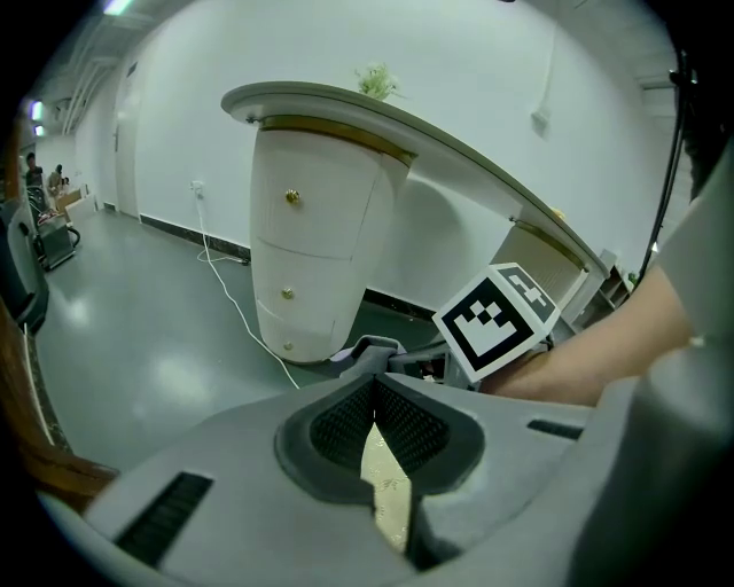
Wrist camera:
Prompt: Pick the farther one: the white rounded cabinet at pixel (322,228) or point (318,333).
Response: Point (318,333) is deeper.

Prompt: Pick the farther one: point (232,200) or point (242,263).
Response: Point (242,263) is deeper.

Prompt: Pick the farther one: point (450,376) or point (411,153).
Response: Point (411,153) is deeper.

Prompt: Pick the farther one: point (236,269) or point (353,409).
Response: Point (236,269) is deeper.

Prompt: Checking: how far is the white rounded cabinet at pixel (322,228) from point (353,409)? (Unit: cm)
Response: ~31.1 centimeters

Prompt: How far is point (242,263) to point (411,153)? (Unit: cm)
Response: My estimate is 111.3 centimeters.

